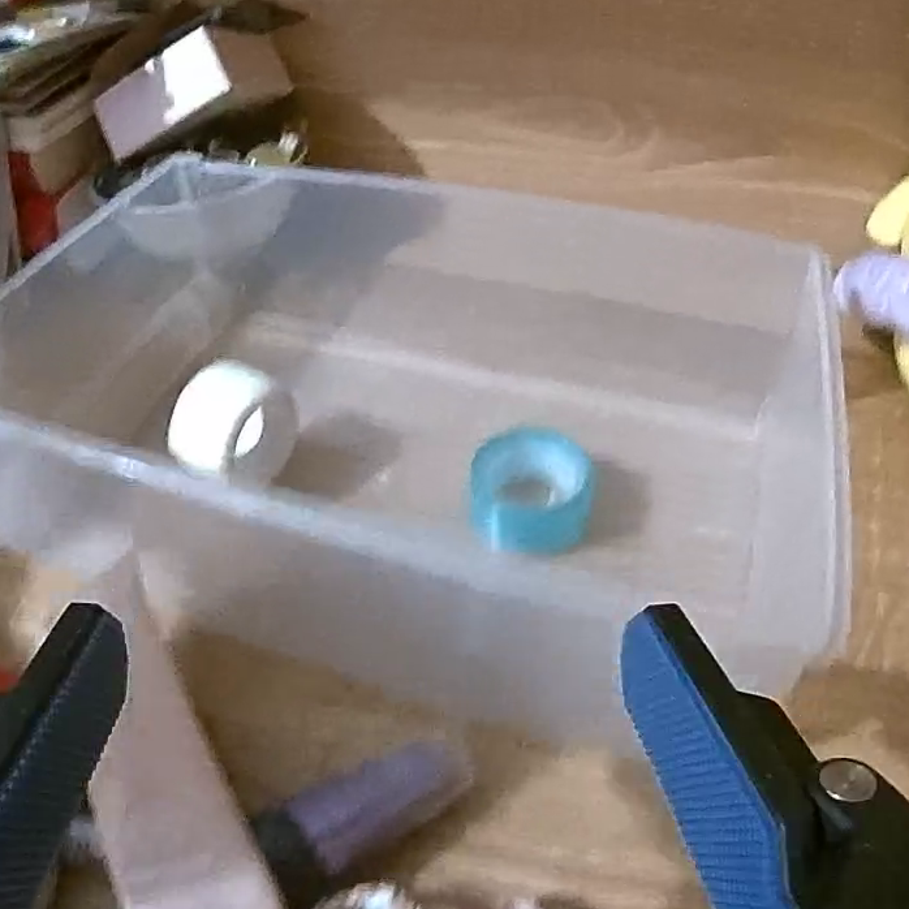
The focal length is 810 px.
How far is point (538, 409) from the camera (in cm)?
29.9
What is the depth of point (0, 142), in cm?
34.2
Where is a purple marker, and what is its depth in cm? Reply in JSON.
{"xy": [365, 805], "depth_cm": 17.0}
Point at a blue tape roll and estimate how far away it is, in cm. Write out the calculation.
Position in the image: (529, 489)
Endpoints: (467, 483), (594, 498)
Apparent size = sqrt((594 - 467)^2 + (498 - 483)^2) = 128 px
Physical size: about 4.0 cm
Depth = focal length * physical size / apparent size = 810 * 4.0 / 128 = 25.3 cm
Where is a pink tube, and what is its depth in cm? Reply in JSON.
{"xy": [189, 840], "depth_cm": 15.3}
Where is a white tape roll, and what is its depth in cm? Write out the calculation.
Position in the image: (236, 418)
Endpoints: (175, 402), (294, 440)
Apparent size = sqrt((294 - 175)^2 + (440 - 402)^2) = 125 px
Physical size: about 4.1 cm
Depth = focal length * physical size / apparent size = 810 * 4.1 / 125 = 26.6 cm
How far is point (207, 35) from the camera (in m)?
0.33
